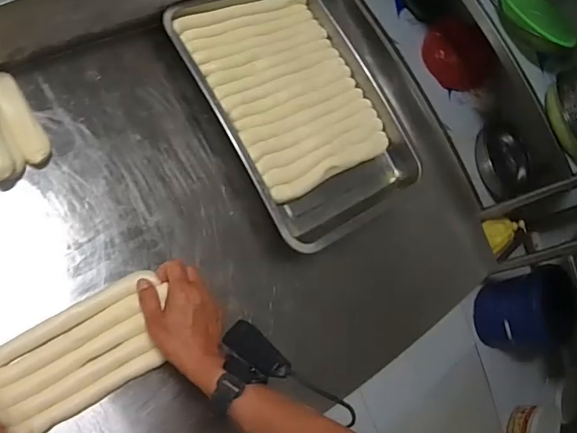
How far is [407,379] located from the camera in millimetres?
1876

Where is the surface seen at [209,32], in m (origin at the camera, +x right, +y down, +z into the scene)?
(-0.103, -0.268, 0.659)

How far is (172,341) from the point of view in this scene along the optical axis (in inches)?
18.77

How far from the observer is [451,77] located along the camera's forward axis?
191.5cm

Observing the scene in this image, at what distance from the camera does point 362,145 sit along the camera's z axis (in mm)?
743

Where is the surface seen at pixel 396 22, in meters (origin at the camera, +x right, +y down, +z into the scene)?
(0.490, -0.799, 1.883)

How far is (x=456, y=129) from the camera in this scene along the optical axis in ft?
6.086

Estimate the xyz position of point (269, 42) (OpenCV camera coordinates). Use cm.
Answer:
(-1.9, -26.5, 70.6)

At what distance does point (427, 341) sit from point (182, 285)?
5.139ft

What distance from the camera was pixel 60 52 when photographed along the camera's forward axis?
0.562 metres

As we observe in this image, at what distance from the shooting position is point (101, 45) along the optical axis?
1.953 feet

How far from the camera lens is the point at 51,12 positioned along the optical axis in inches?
19.74

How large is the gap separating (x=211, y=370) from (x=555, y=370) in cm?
196.8

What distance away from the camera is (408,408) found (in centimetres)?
188.7
